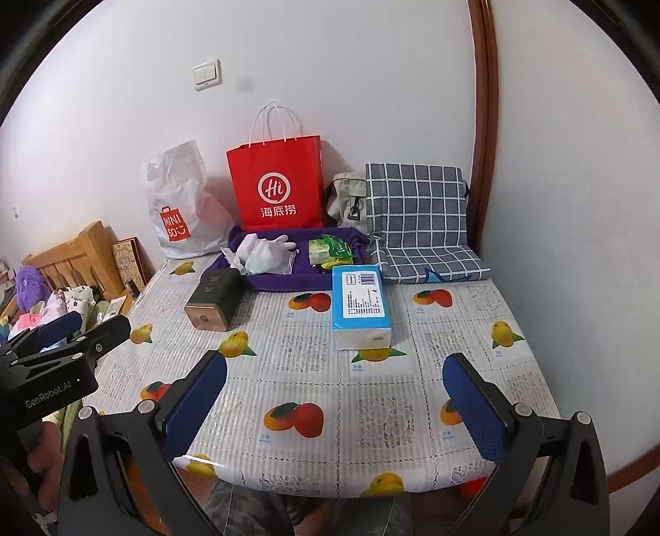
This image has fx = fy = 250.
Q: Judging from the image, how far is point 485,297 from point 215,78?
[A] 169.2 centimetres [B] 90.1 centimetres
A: B
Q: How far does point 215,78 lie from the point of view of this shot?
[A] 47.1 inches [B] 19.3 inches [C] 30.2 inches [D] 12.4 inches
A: B
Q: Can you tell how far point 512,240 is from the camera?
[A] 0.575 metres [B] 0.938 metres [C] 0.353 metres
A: A
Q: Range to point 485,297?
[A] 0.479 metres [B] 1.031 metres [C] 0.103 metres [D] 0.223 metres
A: A
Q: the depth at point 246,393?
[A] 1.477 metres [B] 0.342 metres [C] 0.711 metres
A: B
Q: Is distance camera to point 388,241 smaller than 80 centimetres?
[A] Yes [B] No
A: A
